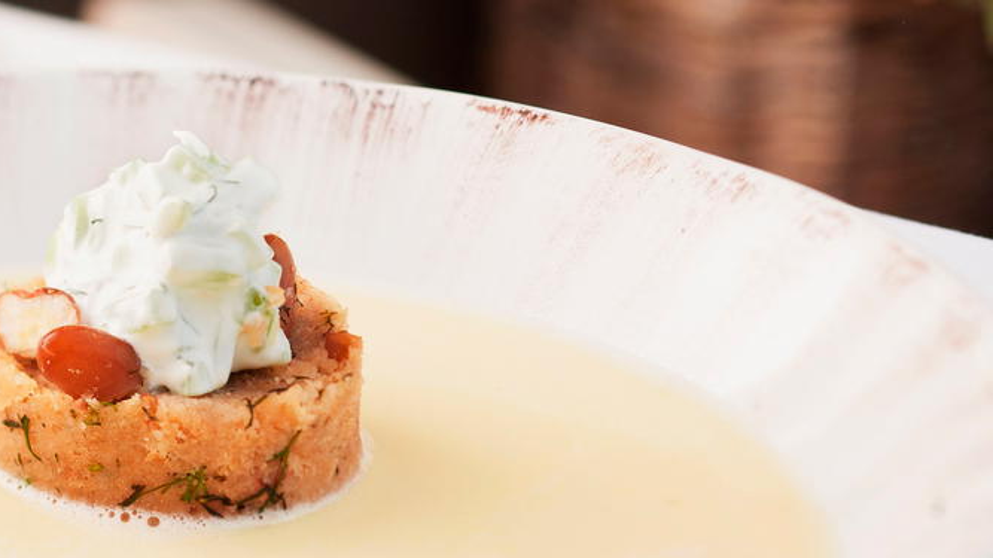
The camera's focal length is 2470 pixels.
The depth of the golden crust is 37 cm.
From where the picture was taken, the white cream dollop is about 37 cm away.
Along the camera's viewing axis, the point at x=170, y=104 is 46 cm out.
A straight line from the point at x=457, y=420 to the white cream dollop at x=176, y=267 would be 7 cm long.
Measured from the camera, the point at x=678, y=453 is 40 cm away.
